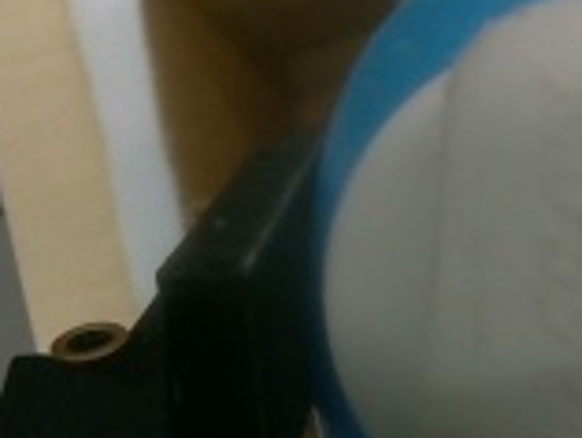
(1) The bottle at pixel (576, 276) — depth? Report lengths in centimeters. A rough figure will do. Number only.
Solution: 6
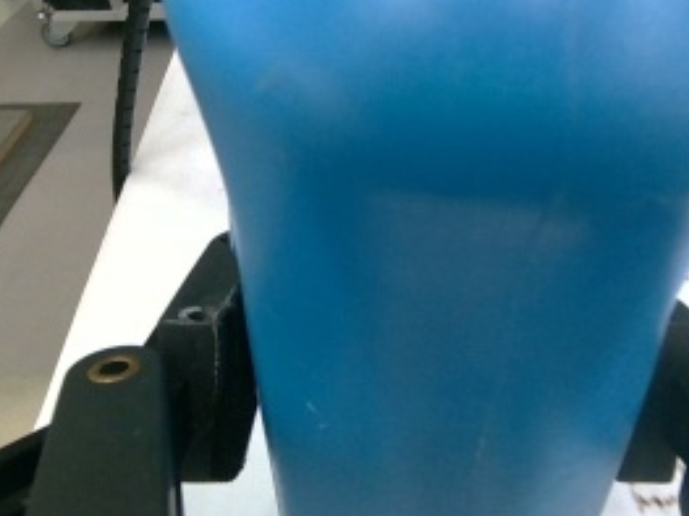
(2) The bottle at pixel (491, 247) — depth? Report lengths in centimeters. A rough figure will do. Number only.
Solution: 5
